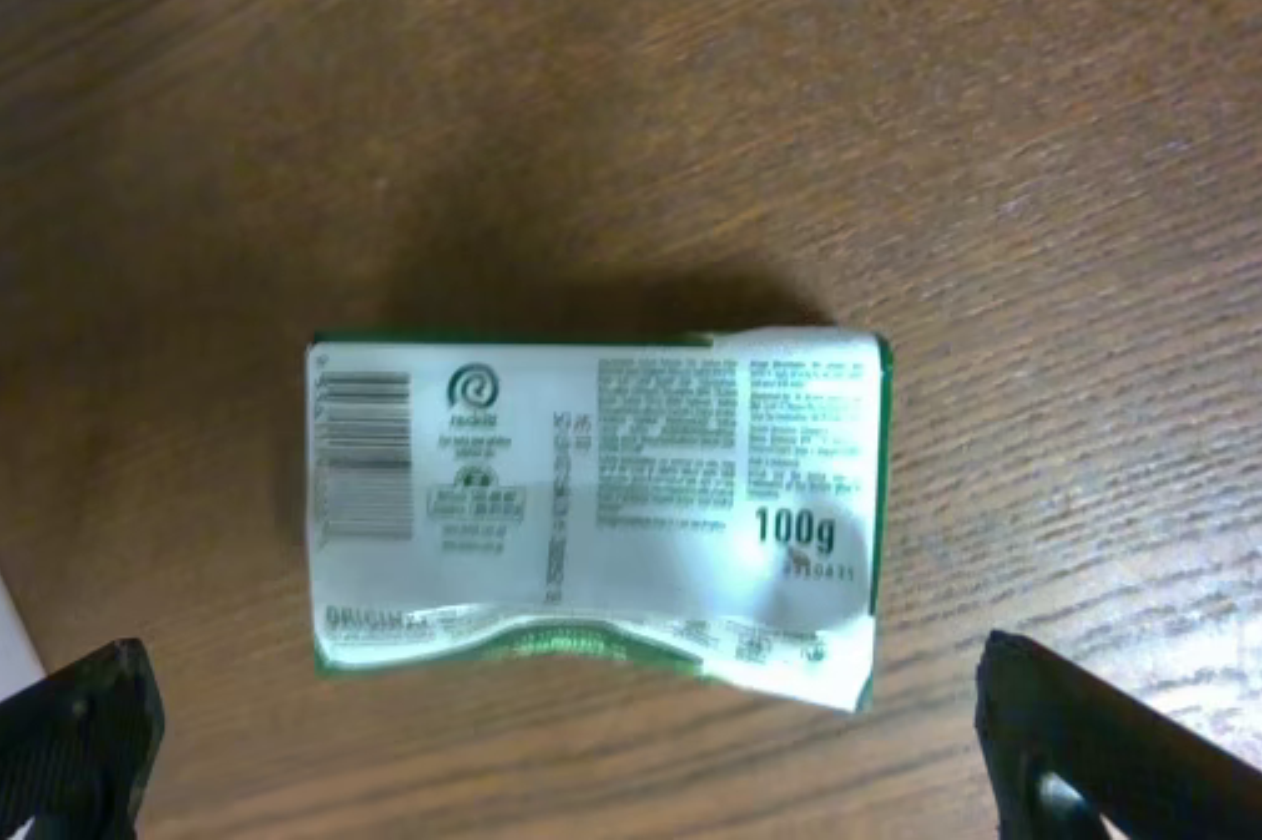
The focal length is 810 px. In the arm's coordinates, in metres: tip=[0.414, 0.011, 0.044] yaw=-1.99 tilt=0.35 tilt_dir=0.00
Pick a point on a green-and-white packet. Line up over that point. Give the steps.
Green-and-white packet: at (589, 499)
Going straight down, the gripper lands at: (571, 604)
Gap right in the image ≈ 0.002 m
Gap up in the image ≈ 0.015 m
Image right, in the arm's axes = (cos(yaw), sin(yaw)) = (cos(-1.99), sin(-1.99)) = (-0.407, -0.913)
Image up, in the arm's axes = (-sin(yaw), cos(yaw)) = (0.913, -0.407)
Move = gap right * image right + gap up * image up = 0.002 * (-0.407, -0.913) + 0.015 * (0.913, -0.407) = (0.013, -0.008) m
New position = tip + move = (0.414, 0.011) + (0.013, -0.008) = (0.427, 0.003) m
Distance to move = sqrt(0.013^2 + (-0.008)^2) = 0.015 m
Lined up already (within 0.02 m)? 0.015 < 0.02, so yes
